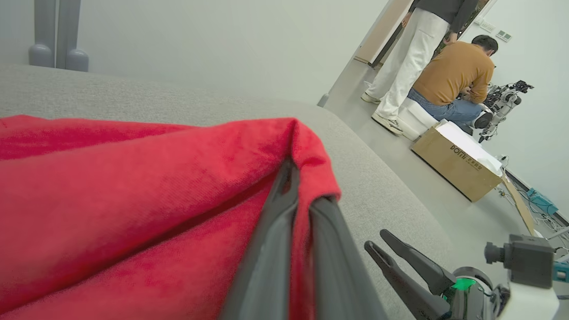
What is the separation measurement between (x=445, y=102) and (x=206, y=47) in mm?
2094

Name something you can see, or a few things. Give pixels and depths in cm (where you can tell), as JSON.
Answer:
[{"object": "red garment", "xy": [91, 204]}, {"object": "cardboard box", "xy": [455, 160], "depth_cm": 176.5}]

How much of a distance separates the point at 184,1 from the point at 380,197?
65.1 centimetres

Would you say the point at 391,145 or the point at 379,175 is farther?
the point at 391,145

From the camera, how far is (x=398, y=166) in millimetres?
1663

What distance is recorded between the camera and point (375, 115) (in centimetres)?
213.4

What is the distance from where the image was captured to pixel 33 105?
25.6 cm

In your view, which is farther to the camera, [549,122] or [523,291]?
[549,122]

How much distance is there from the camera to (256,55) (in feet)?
2.78

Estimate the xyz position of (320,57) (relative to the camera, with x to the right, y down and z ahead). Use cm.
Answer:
(15.3, -42.7, 102.8)

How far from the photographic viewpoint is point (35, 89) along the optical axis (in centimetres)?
27.6

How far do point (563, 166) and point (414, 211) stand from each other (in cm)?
363.9

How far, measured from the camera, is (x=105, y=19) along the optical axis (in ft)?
1.82

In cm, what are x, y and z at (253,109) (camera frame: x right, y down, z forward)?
(-5.8, -9.5, 47.7)

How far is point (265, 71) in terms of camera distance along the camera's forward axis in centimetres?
92.4

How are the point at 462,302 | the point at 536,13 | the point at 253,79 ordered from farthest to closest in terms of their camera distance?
the point at 536,13, the point at 253,79, the point at 462,302

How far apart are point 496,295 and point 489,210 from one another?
2105mm

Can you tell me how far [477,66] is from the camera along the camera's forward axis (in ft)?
6.31
